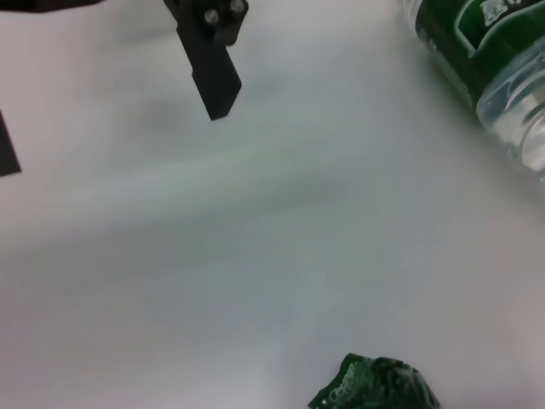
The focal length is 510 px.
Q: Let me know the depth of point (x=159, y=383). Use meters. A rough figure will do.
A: 0.22 meters
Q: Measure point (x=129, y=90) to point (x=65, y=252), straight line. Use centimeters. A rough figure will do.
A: 10 centimeters
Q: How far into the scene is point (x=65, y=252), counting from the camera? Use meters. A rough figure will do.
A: 0.25 meters
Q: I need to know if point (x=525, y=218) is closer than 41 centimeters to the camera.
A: yep
